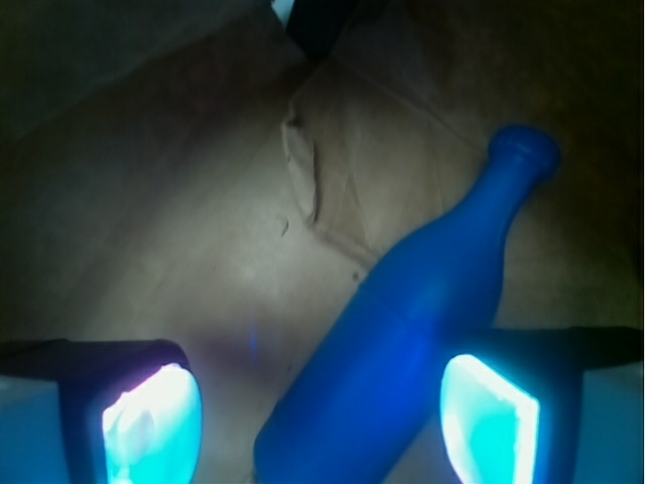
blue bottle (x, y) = [423, 301]
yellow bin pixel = Not visible.
